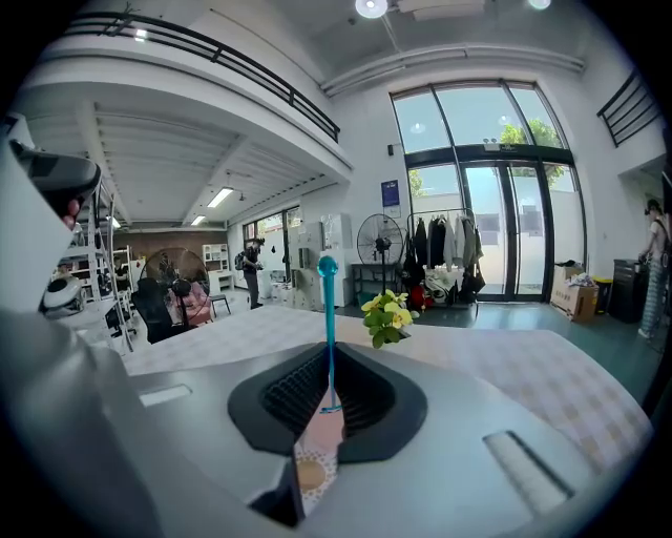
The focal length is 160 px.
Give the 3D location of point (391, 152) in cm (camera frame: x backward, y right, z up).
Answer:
(-230.6, 94.9, 195.6)

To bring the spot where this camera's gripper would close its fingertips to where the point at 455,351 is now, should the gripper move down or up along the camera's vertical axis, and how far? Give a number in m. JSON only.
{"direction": "down", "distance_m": 0.151}

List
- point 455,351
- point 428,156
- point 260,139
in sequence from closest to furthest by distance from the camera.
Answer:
1. point 455,351
2. point 260,139
3. point 428,156

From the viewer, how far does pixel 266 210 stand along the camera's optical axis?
4.260m

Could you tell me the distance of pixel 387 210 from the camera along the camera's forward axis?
2542mm

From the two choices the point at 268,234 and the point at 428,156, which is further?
the point at 268,234

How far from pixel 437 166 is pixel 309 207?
106.26 inches

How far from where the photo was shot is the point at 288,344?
0.395 meters

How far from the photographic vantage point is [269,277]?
14.145 feet

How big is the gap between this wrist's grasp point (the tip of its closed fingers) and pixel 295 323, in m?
0.476

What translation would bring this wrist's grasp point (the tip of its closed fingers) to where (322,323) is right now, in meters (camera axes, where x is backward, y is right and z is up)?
(-0.427, -0.041, -0.151)

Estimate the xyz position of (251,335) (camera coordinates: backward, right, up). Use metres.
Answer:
(-0.434, -0.267, -0.221)

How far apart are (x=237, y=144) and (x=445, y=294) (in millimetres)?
3564

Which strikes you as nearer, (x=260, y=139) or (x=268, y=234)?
(x=260, y=139)

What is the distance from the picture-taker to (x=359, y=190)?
275.6 cm

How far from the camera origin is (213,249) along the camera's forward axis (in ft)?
15.828

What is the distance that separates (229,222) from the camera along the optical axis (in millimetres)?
5069

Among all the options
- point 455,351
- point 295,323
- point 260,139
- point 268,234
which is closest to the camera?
point 455,351

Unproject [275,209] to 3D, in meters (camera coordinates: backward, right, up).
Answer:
(-4.120, -1.714, 1.571)

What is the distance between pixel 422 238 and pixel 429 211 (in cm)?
48.7

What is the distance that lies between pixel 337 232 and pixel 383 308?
8.289 ft

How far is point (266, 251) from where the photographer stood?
475.0 cm

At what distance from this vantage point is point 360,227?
2.696m

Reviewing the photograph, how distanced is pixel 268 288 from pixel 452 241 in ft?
14.255

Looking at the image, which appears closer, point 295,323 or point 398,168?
point 295,323

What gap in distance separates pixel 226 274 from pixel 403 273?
5776 mm

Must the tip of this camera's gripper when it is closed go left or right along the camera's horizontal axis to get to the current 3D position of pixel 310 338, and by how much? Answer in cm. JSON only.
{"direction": "left", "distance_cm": 6.8}
